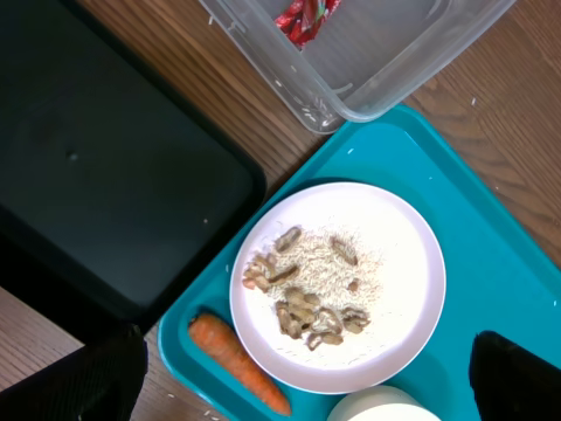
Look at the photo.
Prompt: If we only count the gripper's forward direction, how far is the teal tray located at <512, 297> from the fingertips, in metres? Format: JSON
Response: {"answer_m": 0.224}

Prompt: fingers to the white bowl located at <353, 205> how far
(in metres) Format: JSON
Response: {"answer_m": 0.239}

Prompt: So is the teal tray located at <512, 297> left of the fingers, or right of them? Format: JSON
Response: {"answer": "right"}

